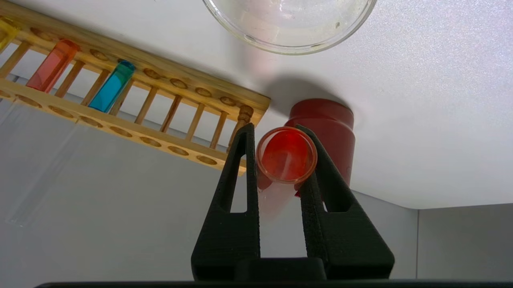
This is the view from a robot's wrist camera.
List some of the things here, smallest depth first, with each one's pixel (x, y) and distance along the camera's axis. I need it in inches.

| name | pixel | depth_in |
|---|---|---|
| clear glass dish | [288, 27] | 6.8 |
| dark red plastic bottle | [332, 122] | 9.7 |
| test tube with blue liquid | [103, 101] | 9.8 |
| wooden test tube rack | [39, 32] | 10.2 |

